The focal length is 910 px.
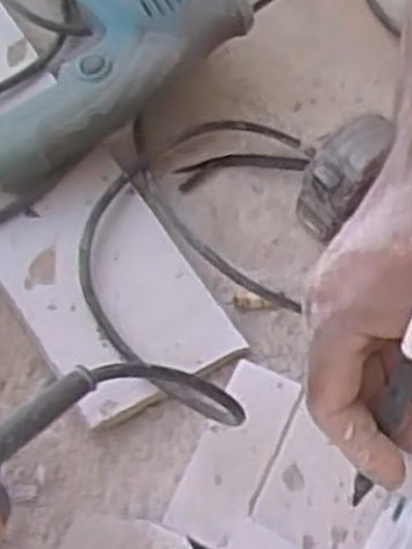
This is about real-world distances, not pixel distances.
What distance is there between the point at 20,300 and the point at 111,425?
0.087 m

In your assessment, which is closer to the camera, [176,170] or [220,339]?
[220,339]

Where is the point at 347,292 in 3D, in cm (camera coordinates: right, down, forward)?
(5.2, 0.7, 33.5)

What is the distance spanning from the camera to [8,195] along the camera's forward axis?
53.1 centimetres

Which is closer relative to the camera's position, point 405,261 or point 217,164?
point 405,261

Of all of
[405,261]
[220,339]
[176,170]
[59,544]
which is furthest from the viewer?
[176,170]

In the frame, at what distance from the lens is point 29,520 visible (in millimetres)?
457

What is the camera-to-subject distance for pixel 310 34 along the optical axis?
0.639 metres

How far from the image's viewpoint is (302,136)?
0.587 m

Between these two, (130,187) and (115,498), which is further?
(130,187)

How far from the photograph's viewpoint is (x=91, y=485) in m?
0.470

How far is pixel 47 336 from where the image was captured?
0.496m

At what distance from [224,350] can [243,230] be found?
0.087 metres

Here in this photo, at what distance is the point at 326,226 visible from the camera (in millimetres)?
538

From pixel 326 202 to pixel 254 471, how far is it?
0.159 meters

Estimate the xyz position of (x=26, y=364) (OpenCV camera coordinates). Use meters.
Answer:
(-0.100, 0.050, 0.506)

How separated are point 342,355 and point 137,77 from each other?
0.840ft

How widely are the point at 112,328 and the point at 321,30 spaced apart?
27.9cm

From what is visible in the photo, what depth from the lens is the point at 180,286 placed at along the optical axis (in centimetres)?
52.1

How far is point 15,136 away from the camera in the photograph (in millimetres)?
516

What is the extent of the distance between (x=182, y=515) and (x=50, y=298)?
14.0 centimetres

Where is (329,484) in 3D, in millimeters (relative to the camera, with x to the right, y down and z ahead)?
(63, 107, 468)

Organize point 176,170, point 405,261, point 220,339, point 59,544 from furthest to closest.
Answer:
point 176,170, point 220,339, point 59,544, point 405,261
